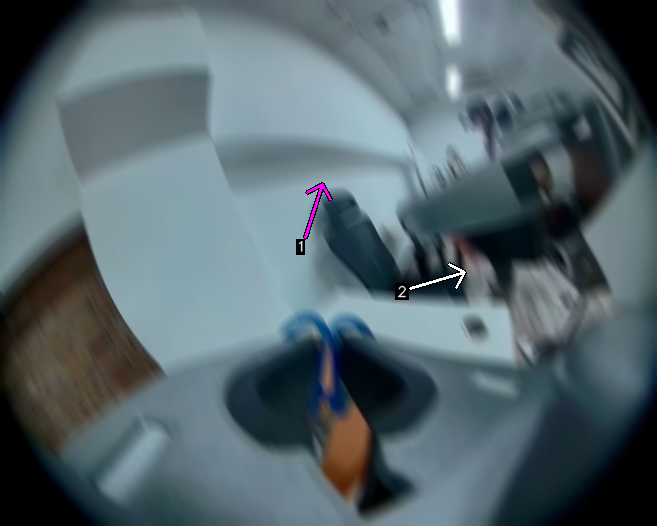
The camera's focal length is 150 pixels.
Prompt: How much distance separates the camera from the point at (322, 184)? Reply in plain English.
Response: Looking through the camera, the point at (322, 184) is about 37 inches away.

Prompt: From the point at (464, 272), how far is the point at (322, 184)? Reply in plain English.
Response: Between the point at (464, 272) and the point at (322, 184), the distance is 64 inches.

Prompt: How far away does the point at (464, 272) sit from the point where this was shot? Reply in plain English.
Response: From where the picture was taken, the point at (464, 272) is about 51 inches away.

